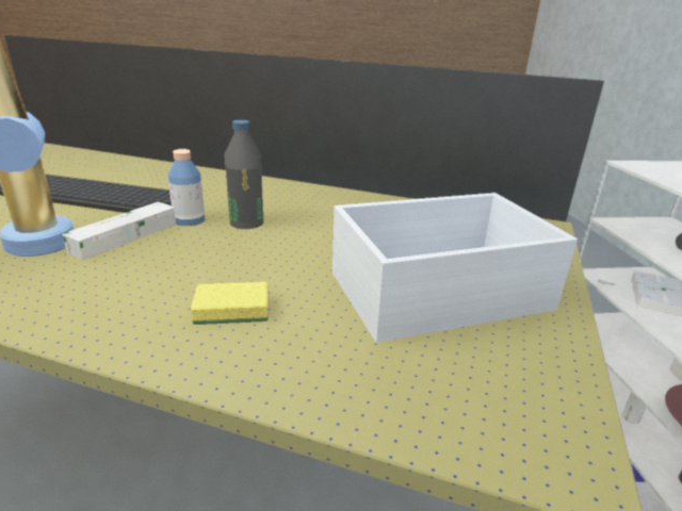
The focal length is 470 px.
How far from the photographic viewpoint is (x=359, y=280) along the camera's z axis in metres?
0.660

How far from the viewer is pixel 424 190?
1.267 meters

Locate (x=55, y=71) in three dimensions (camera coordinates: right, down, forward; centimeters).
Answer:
(-91.1, -58.8, 151.8)

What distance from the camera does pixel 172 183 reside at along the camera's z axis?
906 millimetres

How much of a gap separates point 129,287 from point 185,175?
0.269 metres

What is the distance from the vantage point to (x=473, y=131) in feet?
3.809

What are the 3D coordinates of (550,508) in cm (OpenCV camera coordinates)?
(18.8, 22.7, 41.4)

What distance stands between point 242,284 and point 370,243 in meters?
0.207

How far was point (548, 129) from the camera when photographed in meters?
1.101

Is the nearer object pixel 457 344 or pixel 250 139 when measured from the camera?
pixel 457 344

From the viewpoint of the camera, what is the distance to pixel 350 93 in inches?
48.28

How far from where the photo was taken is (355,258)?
66.7 centimetres

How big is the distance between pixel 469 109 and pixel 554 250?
0.606 meters

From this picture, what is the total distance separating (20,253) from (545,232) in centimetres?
85.4

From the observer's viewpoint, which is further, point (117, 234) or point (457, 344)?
point (117, 234)

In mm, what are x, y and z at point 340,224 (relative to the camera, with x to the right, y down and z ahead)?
(0, -48, 717)

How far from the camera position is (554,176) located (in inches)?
44.88

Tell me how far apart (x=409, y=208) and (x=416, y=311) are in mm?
216

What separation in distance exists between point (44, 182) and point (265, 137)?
66.7 cm

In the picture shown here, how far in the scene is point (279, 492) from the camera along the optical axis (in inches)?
56.93
